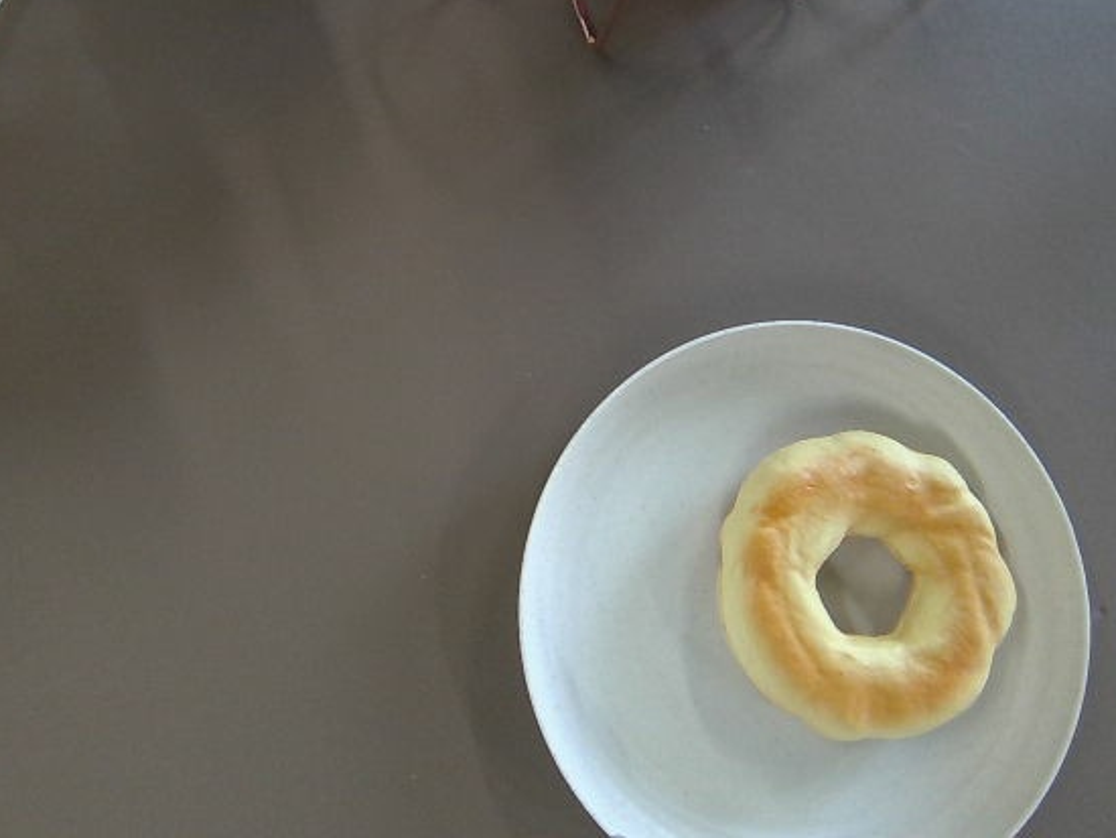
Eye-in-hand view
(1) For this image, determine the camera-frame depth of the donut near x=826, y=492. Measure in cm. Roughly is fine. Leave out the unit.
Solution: 32
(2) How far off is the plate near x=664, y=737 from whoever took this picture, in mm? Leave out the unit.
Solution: 331
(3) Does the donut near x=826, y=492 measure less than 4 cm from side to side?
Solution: No
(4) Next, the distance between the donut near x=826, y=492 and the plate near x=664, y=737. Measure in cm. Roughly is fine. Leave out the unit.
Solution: 10
